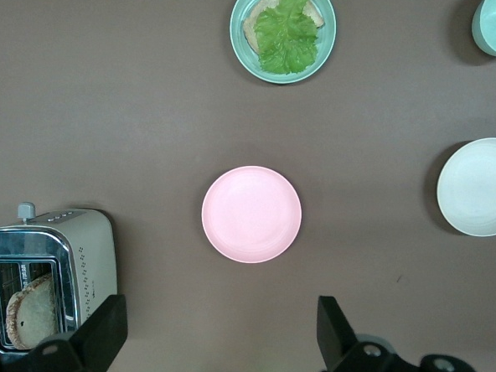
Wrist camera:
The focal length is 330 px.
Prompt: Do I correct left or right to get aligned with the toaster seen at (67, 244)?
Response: Left

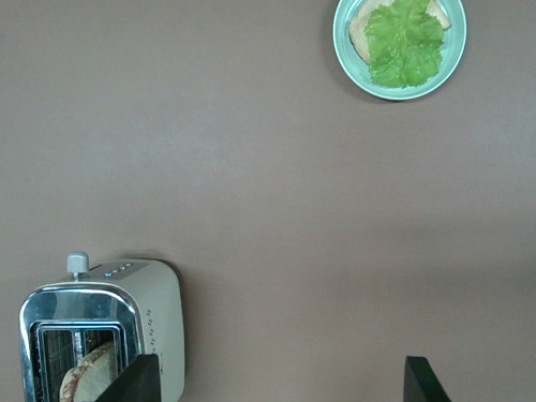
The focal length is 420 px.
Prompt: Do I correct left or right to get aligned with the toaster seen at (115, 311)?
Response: Left

